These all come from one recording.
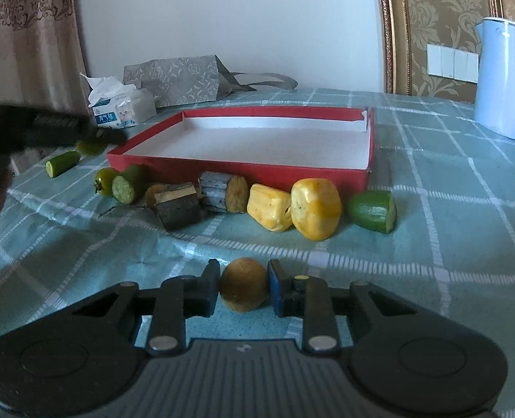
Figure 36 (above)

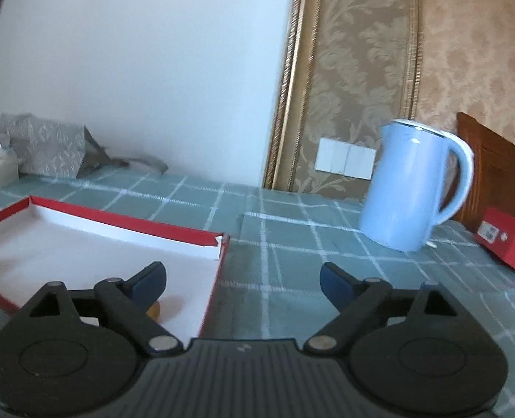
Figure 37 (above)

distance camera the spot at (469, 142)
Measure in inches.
27.3 in.
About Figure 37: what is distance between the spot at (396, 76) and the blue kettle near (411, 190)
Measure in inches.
16.6 in.
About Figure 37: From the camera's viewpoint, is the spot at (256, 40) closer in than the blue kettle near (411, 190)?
No.
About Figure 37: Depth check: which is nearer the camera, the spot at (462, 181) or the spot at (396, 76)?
The spot at (462, 181).
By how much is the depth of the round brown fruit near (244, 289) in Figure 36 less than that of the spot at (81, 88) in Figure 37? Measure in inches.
22.2 in.
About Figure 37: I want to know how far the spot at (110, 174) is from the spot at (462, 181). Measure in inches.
29.0 in.
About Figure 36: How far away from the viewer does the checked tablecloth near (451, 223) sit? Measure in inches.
7.4 in.
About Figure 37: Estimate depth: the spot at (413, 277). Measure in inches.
14.2 in.
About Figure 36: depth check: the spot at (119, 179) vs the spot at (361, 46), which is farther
The spot at (361, 46).
